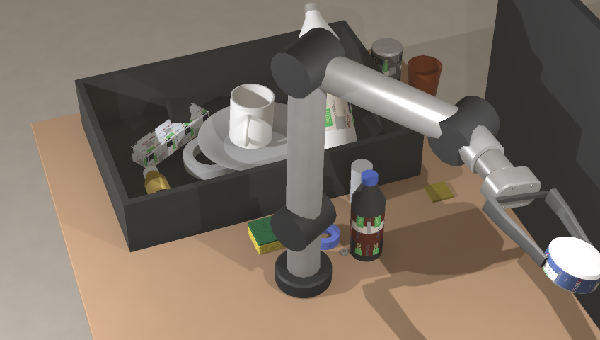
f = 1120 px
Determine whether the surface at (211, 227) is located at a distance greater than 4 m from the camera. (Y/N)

N

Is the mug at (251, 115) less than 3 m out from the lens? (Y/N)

Y

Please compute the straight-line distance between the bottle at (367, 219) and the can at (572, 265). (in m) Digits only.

0.53

